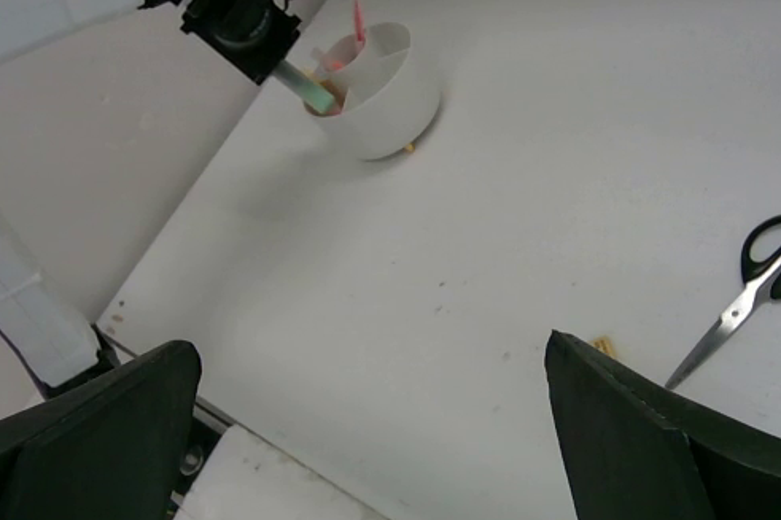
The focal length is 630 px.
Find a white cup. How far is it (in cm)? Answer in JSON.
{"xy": [392, 93], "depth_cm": 66.5}
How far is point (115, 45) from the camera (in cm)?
87.4
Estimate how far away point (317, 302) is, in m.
0.68
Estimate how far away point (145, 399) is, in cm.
11.7
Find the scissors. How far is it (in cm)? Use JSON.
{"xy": [769, 279], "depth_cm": 43.8}
